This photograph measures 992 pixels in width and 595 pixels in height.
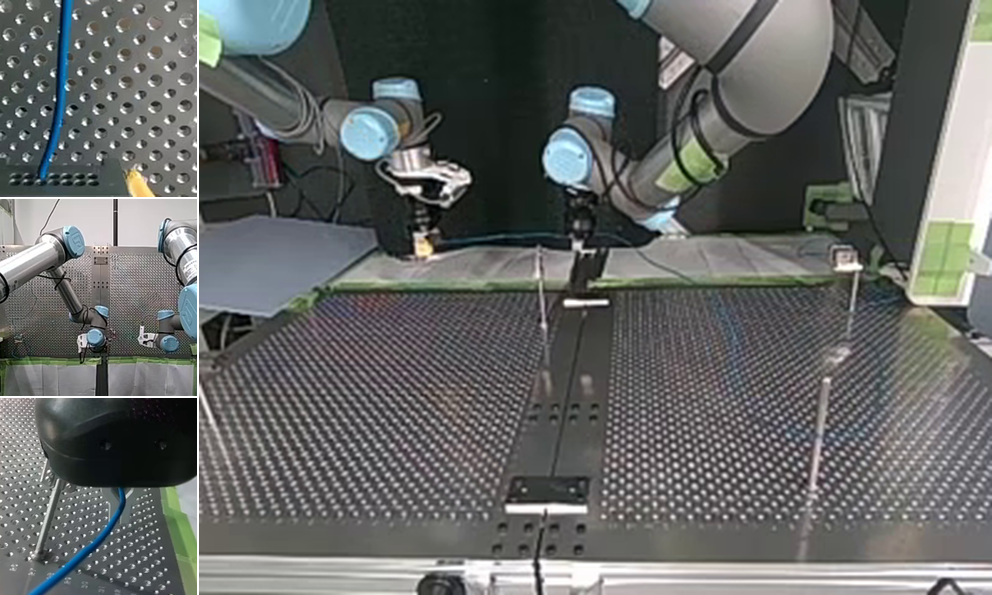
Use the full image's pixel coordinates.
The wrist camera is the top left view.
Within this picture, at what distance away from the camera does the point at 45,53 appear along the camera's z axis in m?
0.30

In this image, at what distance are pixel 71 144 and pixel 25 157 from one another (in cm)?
4.1

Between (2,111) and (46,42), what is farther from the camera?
(2,111)

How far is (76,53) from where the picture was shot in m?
0.30

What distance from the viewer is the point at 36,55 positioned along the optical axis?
302mm

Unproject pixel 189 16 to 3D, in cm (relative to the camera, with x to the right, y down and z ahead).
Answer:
(5.8, -5.3, 28.7)

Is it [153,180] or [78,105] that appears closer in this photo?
[78,105]

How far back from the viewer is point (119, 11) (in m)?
0.29

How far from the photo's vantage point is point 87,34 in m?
0.29

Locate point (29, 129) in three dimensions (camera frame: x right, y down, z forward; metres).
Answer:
(-0.053, 0.024, 0.325)

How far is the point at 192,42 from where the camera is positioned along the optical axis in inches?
11.48

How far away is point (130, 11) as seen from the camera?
287mm

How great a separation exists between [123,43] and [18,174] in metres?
0.19

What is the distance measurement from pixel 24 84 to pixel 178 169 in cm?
13.4

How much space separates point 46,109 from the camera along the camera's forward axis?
32.3cm

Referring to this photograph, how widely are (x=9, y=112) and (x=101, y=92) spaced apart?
0.07 m

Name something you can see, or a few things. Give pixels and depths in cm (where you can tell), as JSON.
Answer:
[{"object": "dark grey connector", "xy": [55, 190], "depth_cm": 11.1}, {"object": "blue cable", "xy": [62, 56]}]

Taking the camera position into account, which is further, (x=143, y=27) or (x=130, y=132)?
(x=130, y=132)
